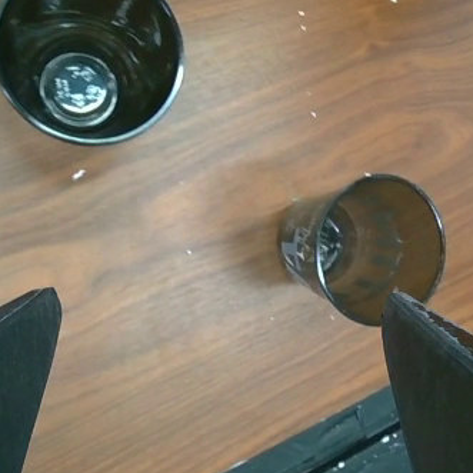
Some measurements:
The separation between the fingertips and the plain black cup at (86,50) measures 0.247 meters.
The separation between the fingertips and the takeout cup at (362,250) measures 0.270 meters.
